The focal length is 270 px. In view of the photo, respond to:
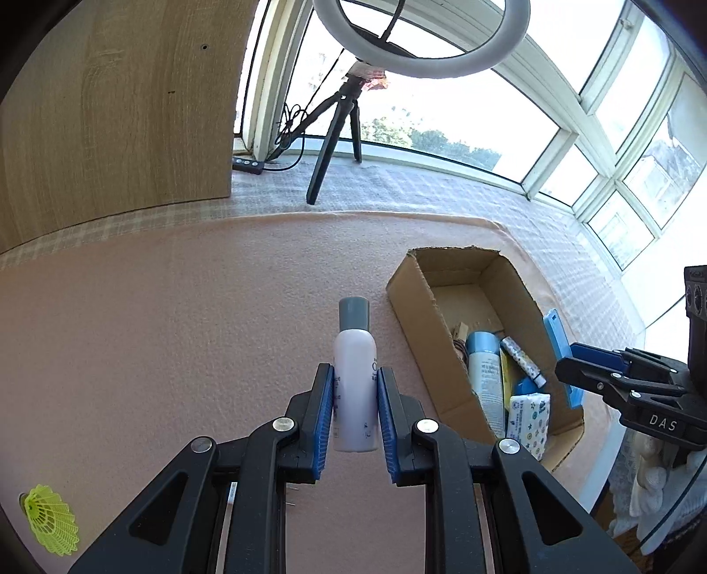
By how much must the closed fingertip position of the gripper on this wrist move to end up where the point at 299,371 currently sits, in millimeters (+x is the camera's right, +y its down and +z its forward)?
(-47, 25, 93)

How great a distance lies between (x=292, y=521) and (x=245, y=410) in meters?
0.096

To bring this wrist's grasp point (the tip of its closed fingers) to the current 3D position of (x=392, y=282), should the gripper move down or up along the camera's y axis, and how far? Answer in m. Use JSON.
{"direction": "up", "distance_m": 0.055}

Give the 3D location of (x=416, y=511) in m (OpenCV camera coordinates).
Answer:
(0.052, 0.179, 0.177)

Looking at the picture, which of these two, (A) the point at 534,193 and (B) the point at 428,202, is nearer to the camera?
(B) the point at 428,202

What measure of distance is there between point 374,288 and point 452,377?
5.27 inches

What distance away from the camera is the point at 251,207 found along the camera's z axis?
1.053 feet

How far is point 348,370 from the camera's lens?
11.1 centimetres

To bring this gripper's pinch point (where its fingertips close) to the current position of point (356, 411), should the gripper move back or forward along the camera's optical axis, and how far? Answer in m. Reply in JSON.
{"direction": "back", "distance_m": 0.026}

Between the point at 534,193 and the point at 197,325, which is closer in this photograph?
the point at 197,325

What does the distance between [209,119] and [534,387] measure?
49.7 cm

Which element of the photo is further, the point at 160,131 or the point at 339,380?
the point at 160,131

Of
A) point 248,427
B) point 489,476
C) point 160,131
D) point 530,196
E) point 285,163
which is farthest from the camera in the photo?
point 530,196

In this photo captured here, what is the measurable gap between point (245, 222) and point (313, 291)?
124mm

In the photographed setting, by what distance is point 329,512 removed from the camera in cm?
16.2

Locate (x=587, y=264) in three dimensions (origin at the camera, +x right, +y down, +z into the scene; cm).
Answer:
(83.1, -13.4, 70.7)

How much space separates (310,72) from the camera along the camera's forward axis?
323 millimetres

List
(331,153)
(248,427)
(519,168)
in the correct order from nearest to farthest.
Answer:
(248,427)
(331,153)
(519,168)

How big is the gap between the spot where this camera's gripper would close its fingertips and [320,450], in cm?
6.2

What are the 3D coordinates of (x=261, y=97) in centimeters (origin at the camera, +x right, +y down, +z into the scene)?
(-14.0, -30.4, 30.5)

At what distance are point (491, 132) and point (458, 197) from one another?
0.276 m

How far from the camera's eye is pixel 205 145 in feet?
0.826

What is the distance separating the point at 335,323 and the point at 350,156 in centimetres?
37.2

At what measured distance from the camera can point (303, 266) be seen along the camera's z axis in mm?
290

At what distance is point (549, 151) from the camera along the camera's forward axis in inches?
25.40

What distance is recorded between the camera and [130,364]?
0.558 ft

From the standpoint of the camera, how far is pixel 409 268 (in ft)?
0.830
